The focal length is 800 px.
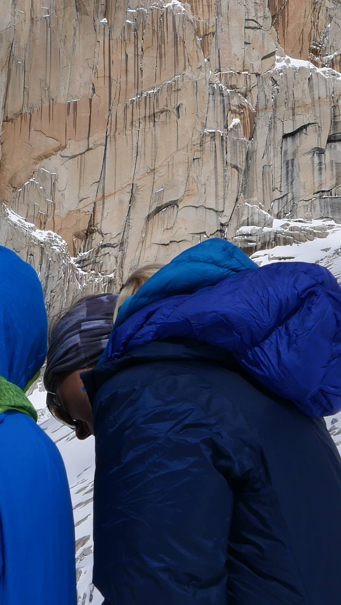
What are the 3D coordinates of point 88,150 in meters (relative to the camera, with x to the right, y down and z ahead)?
(-3.92, -7.23, 37.22)

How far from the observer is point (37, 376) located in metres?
2.08

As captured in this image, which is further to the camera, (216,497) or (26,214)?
(26,214)

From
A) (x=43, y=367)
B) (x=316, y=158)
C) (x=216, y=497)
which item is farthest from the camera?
(x=316, y=158)

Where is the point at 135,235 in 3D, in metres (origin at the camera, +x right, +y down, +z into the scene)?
(-1.62, -3.07, 35.97)

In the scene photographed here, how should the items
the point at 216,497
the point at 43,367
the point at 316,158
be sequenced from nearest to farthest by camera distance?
the point at 216,497 < the point at 43,367 < the point at 316,158

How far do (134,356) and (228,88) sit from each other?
120 feet

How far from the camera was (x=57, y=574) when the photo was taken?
5.69ft

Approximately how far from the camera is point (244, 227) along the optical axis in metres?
35.1

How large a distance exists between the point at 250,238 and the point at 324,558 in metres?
33.2

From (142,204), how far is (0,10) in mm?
13896

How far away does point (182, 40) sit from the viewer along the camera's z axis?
1451 inches

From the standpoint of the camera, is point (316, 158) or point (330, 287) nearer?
point (330, 287)

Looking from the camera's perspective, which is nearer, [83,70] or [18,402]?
[18,402]

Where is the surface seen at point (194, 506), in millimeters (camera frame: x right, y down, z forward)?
(47, 408, 1673)

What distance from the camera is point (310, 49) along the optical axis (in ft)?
127

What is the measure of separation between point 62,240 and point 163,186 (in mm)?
5256

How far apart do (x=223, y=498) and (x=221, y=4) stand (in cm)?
3903

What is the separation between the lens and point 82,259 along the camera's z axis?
118 ft

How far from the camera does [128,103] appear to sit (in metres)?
37.1

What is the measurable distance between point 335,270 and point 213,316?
23.1 metres

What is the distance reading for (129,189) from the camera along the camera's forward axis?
36.4m

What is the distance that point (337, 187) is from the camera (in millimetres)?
35565
